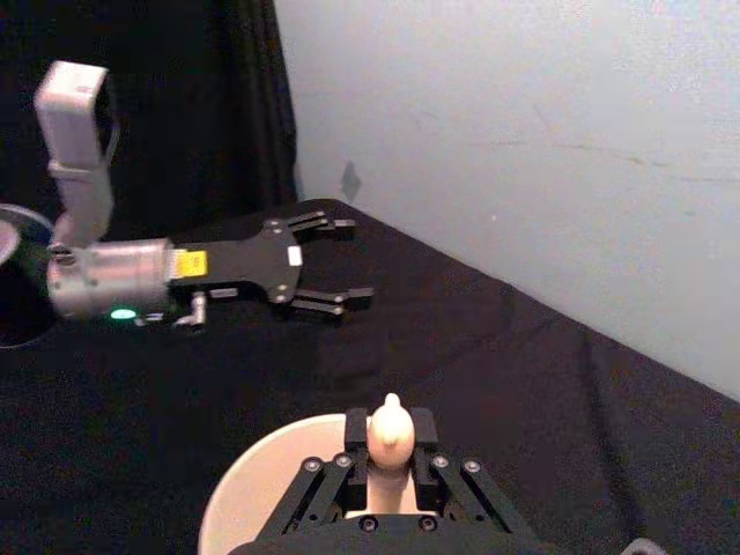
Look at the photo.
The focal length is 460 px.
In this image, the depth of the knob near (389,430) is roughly 139 mm.
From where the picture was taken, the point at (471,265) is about 607 mm away.
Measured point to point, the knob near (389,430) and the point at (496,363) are 313 mm apart.
